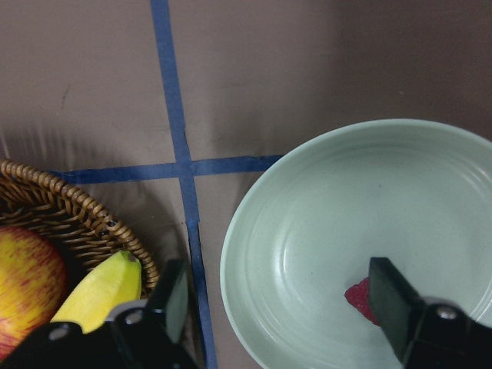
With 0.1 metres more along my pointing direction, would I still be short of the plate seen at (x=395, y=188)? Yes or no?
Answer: no
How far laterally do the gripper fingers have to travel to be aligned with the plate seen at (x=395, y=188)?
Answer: 7.4 centimetres to the right
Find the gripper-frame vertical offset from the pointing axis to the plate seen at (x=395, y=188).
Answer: 2.3 centimetres up
